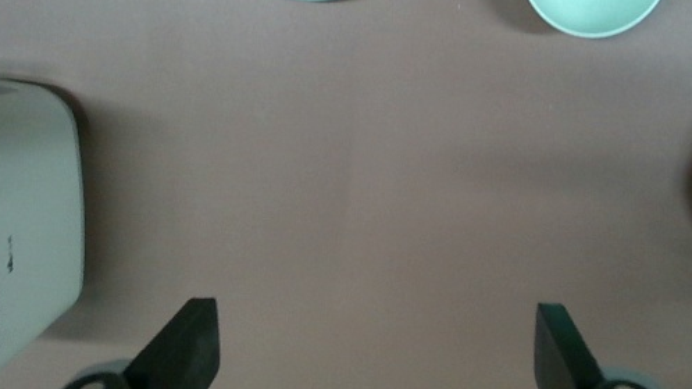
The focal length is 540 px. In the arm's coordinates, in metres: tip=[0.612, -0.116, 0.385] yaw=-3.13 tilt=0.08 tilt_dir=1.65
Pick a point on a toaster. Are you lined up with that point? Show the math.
Toaster: at (22, 177)
Spot straight below the gripper: (399, 125)
Error right in the image ≈ -0.320 m
Error up in the image ≈ -0.023 m
Image right, in the arm's axes = (cos(yaw), sin(yaw)) = (cos(-3.13), sin(-3.13)) = (-1.000, -0.012)
Image up, in the arm's axes = (-sin(yaw), cos(yaw)) = (0.012, -1.000)
Move = error right * image right + error up * image up = -0.320 * (-1.000, -0.012) + (-0.023) * (0.012, -1.000) = (0.320, 0.027) m
Target = tip + move = (0.612, -0.116) + (0.320, 0.027) = (0.932, -0.089) m
Length of the move = sqrt(0.320^2 + 0.027^2) = 0.321 m
Lined up (within 0.02 m)? 0.321 >= 0.02, so no
